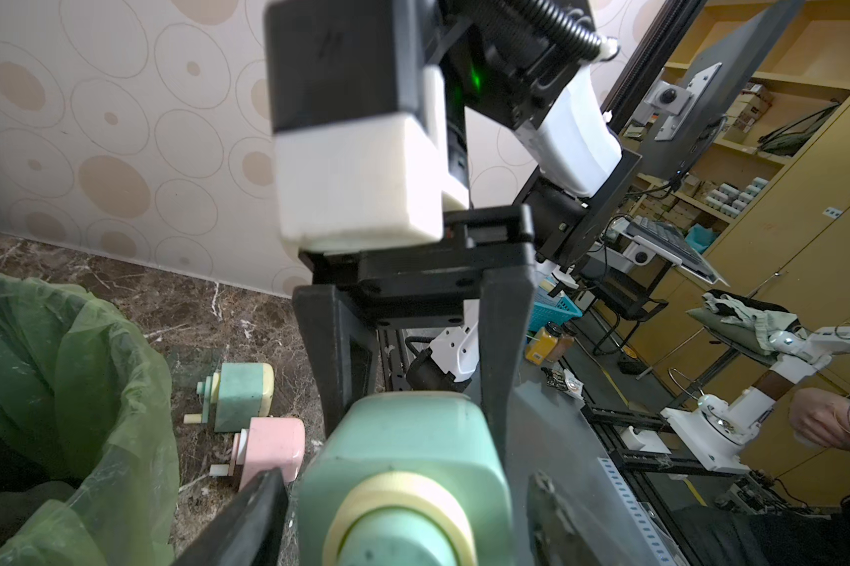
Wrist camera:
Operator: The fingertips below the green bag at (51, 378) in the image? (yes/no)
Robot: yes
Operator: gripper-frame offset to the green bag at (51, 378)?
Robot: left by 0.262 metres / down by 0.075 metres / forward by 0.133 metres
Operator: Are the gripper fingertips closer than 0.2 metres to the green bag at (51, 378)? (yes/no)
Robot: no
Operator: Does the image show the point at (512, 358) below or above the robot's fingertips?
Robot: above
